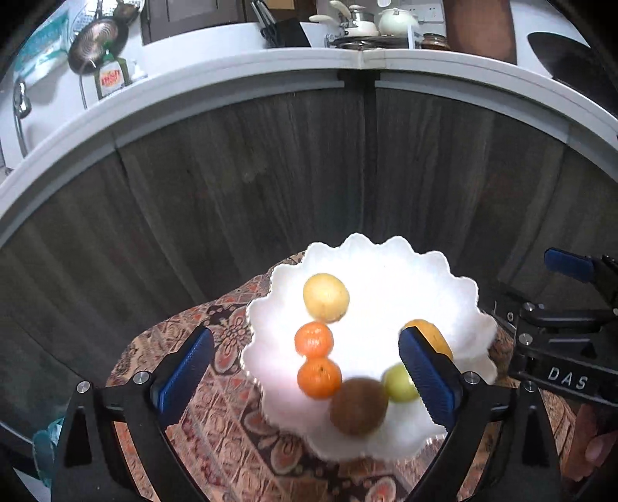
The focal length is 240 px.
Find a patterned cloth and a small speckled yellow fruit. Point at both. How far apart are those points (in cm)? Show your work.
Patterned cloth: pixel (239, 457), depth: about 19.1 cm
Small speckled yellow fruit: pixel (325, 293), depth: about 28.0 cm
Difference across the image: about 20.5 cm
Depth difference = 28.0 - 19.1 = 8.9 cm
Total distance = sqrt(difference across the image^2 + depth difference^2) = sqrt(20.5^2 + 8.9^2) = 22.3 cm
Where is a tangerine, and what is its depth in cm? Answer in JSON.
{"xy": [318, 377], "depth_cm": 21.9}
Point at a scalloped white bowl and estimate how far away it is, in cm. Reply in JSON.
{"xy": [396, 285], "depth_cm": 31.6}
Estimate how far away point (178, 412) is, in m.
0.065
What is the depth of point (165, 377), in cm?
6.7
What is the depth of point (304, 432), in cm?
17.3
